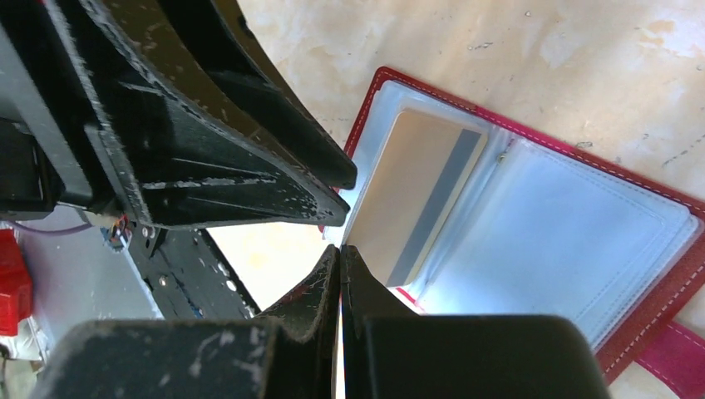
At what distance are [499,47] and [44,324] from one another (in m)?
0.832

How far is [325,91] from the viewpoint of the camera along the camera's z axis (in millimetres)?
218

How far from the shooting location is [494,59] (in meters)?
0.160

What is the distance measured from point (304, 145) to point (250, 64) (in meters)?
0.040

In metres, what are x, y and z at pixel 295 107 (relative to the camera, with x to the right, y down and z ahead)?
(-0.024, -0.039, 0.150)

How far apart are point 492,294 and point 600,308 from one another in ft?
0.137

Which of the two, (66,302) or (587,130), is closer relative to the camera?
(587,130)

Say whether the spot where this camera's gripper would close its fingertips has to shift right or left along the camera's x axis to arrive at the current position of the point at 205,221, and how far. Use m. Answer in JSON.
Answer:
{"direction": "left", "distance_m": 0.057}

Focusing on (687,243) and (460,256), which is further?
(460,256)

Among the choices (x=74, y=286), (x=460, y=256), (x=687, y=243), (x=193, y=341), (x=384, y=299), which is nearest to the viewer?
(x=193, y=341)

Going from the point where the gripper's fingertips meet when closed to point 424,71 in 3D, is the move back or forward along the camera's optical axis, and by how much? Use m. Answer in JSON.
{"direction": "forward", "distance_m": 0.031}

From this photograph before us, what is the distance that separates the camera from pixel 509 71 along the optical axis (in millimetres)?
156

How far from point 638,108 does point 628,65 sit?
0.054 ft

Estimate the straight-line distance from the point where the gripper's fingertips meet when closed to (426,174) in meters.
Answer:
0.047

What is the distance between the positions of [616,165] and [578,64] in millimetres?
43

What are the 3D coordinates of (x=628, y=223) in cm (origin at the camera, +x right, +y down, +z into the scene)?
(10.5, 0.8, 13.5)

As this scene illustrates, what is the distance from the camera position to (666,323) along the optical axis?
0.429 ft

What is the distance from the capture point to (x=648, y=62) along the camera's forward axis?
0.129 metres

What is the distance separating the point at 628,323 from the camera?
0.137 meters

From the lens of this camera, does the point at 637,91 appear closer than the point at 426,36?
Yes

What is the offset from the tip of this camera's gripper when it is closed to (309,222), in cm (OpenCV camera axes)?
(-1.5, -1.2, 0.7)

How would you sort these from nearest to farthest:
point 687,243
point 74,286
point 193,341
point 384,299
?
point 193,341 → point 384,299 → point 687,243 → point 74,286

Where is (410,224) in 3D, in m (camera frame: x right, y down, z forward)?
(0.026, 0.010, 0.163)

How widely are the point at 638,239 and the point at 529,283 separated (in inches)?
1.70

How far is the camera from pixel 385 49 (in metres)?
0.191

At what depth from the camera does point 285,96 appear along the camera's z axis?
0.485 feet

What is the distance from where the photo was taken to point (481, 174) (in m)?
0.167
